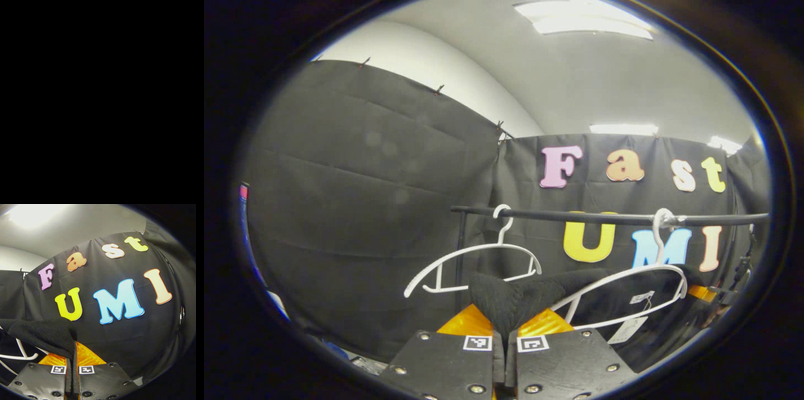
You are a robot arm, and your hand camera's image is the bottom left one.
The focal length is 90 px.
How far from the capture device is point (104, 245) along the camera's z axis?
70.8 cm

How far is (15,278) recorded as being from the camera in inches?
31.50

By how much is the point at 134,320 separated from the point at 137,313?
60 mm

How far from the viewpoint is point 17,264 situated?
4.429 feet

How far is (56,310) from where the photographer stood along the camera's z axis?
2.512 ft

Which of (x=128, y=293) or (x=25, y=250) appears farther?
(x=25, y=250)

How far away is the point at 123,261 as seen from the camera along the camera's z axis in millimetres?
638

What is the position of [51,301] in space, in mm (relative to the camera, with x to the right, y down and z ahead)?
(-472, -13, 798)

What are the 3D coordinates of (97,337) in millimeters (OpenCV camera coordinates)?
(7, 300, 618)

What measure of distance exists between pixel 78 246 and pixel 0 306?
4.437 ft

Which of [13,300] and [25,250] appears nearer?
[13,300]

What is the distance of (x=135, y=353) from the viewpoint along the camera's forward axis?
0.503 meters

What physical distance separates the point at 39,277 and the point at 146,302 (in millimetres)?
1150

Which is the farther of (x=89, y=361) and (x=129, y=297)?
(x=129, y=297)

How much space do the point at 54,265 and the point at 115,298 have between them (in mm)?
790

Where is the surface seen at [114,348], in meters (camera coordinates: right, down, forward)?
(0.150, 0.379, 0.560)

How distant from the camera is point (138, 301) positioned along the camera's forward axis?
56.6 centimetres

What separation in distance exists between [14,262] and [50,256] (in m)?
1.202

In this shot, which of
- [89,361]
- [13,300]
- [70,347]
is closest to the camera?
[89,361]

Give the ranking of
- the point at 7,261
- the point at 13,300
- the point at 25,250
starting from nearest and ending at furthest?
the point at 13,300 → the point at 7,261 → the point at 25,250

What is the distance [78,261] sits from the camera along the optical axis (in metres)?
0.761

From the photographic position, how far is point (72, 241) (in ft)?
5.922

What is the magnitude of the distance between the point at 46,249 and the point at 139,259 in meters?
2.533
